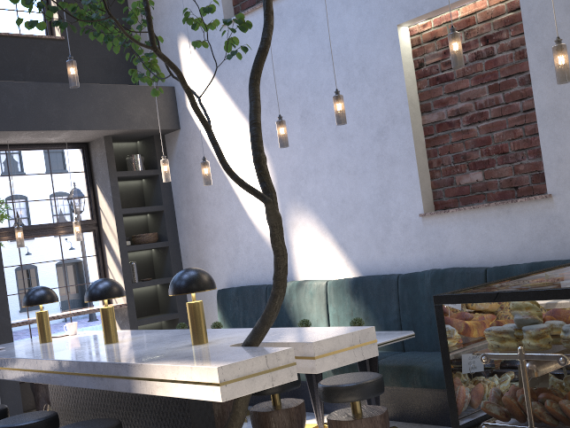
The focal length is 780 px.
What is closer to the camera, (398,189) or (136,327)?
(398,189)

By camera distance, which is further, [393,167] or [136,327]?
[136,327]

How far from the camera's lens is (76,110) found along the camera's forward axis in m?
8.29

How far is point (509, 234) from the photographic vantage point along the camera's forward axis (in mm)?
5927

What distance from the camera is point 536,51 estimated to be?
5.64 m

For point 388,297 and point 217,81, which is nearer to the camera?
point 388,297

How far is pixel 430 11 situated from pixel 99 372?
3.93 metres

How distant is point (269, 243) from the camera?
26.5ft

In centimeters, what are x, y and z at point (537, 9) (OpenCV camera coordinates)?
(180, -146, 561)

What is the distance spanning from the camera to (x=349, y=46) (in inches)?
276

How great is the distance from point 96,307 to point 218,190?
188 centimetres

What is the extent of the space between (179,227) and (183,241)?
181mm

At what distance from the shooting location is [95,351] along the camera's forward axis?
183 inches

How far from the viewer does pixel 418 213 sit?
657cm

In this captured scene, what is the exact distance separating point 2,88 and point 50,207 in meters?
1.53

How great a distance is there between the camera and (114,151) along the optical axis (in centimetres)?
937

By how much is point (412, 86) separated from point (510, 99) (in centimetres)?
92

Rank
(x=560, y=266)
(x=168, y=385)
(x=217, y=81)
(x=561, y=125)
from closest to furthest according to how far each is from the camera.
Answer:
(x=560, y=266), (x=168, y=385), (x=561, y=125), (x=217, y=81)

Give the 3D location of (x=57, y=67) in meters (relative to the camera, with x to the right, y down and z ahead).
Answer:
(-2.59, -1.67, 9.03)

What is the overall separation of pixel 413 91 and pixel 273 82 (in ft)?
5.66

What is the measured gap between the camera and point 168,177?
25.1 feet

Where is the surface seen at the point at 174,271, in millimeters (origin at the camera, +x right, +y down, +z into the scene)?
(-1296, 678, 9237)

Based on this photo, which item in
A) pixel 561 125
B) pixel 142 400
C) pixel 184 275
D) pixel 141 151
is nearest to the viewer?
pixel 184 275
